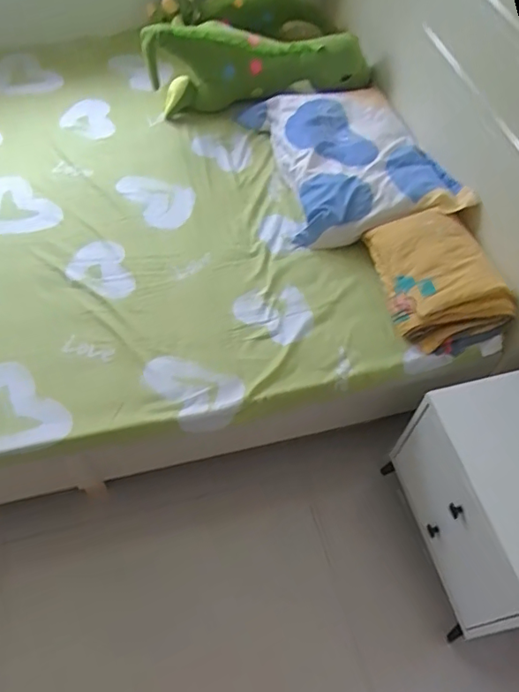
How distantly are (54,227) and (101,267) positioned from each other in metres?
0.164

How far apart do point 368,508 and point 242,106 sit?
3.836 feet

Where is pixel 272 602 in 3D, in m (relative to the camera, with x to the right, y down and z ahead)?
(0.034, 0.687, 1.444)

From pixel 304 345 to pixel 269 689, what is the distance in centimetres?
89.2

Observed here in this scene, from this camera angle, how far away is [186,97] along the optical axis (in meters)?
1.521

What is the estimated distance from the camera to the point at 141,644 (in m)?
1.422

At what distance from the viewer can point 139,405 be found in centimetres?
110.2

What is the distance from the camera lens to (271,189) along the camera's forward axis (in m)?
1.433

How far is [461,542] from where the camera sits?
1120mm

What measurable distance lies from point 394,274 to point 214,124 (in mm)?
701

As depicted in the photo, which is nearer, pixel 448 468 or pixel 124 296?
pixel 448 468

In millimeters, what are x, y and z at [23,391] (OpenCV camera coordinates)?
(-476, 92, 1087)

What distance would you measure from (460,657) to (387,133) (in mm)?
1295

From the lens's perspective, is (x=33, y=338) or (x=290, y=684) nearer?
(x=33, y=338)

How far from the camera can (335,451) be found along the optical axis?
1.412m

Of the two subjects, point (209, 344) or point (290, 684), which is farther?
point (290, 684)

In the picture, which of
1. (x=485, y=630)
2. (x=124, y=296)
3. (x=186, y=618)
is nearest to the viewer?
(x=485, y=630)

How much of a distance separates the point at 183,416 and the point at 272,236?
52.1cm

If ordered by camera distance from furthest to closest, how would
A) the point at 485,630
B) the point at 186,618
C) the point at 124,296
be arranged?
the point at 186,618, the point at 124,296, the point at 485,630

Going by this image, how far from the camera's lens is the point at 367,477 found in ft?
4.690

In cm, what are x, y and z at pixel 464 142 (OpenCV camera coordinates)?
(64.3, -63.7, 168.8)

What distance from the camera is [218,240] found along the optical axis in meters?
1.324

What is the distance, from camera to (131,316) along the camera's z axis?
3.998 feet
